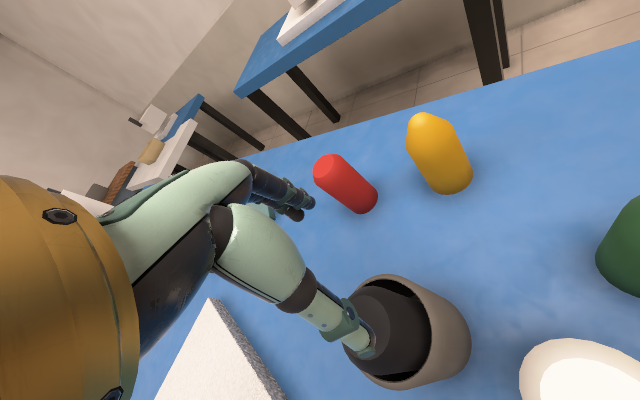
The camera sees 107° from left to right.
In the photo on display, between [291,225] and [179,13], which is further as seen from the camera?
[179,13]

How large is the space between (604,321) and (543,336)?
43 mm

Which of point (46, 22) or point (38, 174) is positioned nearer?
point (46, 22)

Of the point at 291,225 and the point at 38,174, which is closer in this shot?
the point at 291,225

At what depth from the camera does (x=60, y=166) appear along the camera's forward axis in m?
2.88

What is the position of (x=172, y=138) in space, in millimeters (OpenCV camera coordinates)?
(-1174, -489, 1897)

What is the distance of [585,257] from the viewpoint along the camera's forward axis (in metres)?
0.21

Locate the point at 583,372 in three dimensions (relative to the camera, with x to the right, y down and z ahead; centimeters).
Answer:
(12.8, 8.4, 11.5)

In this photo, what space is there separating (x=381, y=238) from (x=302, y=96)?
6.592ft

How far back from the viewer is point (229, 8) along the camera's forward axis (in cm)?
153.8

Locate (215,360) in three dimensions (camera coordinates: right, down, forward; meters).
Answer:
(-0.186, 0.286, 0.424)

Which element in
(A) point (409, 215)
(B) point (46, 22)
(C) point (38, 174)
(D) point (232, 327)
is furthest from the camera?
(C) point (38, 174)

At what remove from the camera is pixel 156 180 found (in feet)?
5.64

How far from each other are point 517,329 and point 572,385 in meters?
0.13

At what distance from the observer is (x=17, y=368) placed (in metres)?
0.03

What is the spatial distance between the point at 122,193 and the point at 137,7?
1635 millimetres

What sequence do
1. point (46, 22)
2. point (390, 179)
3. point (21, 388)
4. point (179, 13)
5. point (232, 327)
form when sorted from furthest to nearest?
point (46, 22), point (179, 13), point (232, 327), point (390, 179), point (21, 388)

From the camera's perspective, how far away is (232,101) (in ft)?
7.96

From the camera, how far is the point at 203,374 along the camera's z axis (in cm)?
42.9

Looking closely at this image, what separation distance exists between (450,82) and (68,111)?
418.2 centimetres

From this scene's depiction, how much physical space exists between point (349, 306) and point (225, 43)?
7.247 feet

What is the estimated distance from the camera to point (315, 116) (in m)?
2.14

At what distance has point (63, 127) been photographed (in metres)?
2.91
